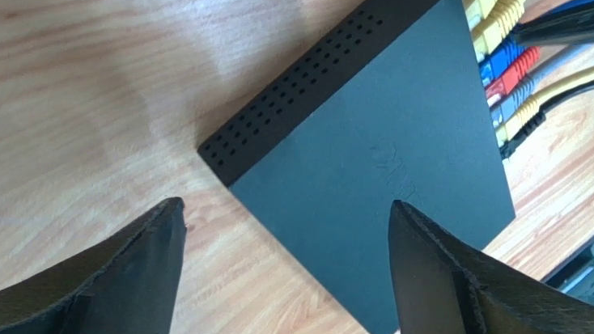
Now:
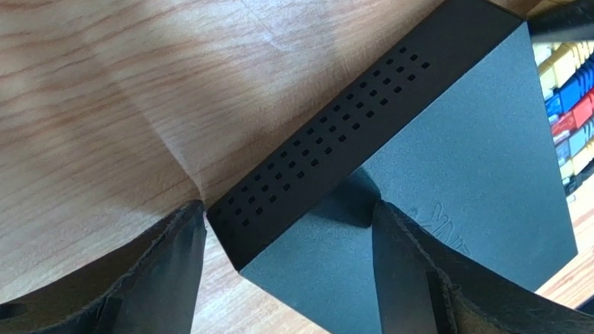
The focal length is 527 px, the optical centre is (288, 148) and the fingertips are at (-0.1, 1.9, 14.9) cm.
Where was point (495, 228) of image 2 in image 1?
[442, 179]
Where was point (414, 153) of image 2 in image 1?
[371, 95]
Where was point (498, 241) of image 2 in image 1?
[446, 193]
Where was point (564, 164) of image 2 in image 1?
[498, 128]
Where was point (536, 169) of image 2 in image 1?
[474, 127]
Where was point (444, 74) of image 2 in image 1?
[394, 27]
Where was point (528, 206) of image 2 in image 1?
[469, 162]
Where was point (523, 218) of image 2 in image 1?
[467, 174]
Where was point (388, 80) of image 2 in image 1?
[350, 35]
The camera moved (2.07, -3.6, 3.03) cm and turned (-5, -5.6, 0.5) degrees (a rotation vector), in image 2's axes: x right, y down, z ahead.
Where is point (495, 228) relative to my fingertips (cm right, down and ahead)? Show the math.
In image 1: (442, 179)
Lens distortion: small
With the camera's turn undone = (442, 179) rotated by (5, 5.6, -0.5) degrees = (500, 132)
Parallax in y = 132 - 228 = -96 px
Pixels from centre = 132 - 148 = -16 px
Depth = (focal length · move down - pixels from centre · move ahead) / parallax = (527 · (-3.6) - (-16) · 3.03) / (-96) = (-1897.2 - (-48.48)) / (-96) = -1848.72 / (-96) = 19.3 cm
Right of the camera = (x - centre x) · depth / focal length = (495 - 288) · 19.3 / 527 = 7.6 cm
Down from the camera = (y - centre y) · depth / focal length = (228 - 148) · 19.3 / 527 = 2.9 cm
Offset = (right, down, depth) - fingertips = (7.6, 2.9, 19.3) - (-0.1, 1.9, 14.9) = (7.7, 1.0, 4.4) cm
Would the fingertips close on that exact spot? no
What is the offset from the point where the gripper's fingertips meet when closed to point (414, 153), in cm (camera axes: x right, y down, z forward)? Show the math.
In image 1: (371, 95)
Lens distortion: small
With the camera's turn undone = (371, 95) rotated by (5, 5.6, -0.5) degrees = (426, 45)
Parallax in y = 45 - 153 = -108 px
Pixels from centre = 45 - 148 = -103 px
Depth = (focal length · move down - pixels from centre · move ahead) / parallax = (527 · (-3.6) - (-103) · 3.03) / (-108) = (-1897.2 - (-312.09)) / (-108) = -1585.11 / (-108) = 14.7 cm
Right of the camera = (x - centre x) · depth / focal length = (414 - 288) · 14.7 / 527 = 3.5 cm
Down from the camera = (y - centre y) · depth / focal length = (153 - 148) · 14.7 / 527 = 0.1 cm
Offset = (right, down, depth) - fingertips = (3.5, 0.1, 14.7) - (-0.1, 1.9, 14.9) = (3.6, -1.8, -0.2) cm
Would the fingertips close on that exact spot? maybe
